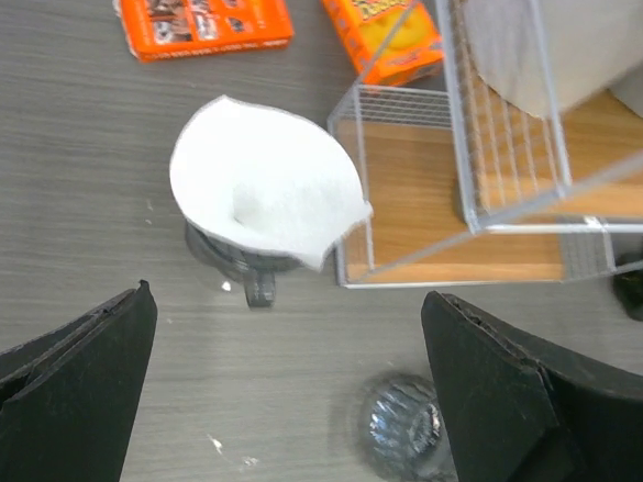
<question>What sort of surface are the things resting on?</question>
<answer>They are on a grey surface with a wood-grain look.</answer>
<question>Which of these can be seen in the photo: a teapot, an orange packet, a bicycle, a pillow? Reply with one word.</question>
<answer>Packet</answer>
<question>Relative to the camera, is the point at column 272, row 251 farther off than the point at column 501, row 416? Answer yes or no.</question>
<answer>yes</answer>
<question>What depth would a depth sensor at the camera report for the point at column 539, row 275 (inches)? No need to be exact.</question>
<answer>23 inches</answer>
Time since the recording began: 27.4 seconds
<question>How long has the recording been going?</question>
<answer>The recording has been going for 27.4 seconds.</answer>
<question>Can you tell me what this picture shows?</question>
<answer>Two dark gripper fingers reach over a grey wood-grain surface holding a white paper filter on a dark dripper, a clear glass object, a wire rack with a wooden base and some orange packages.</answer>
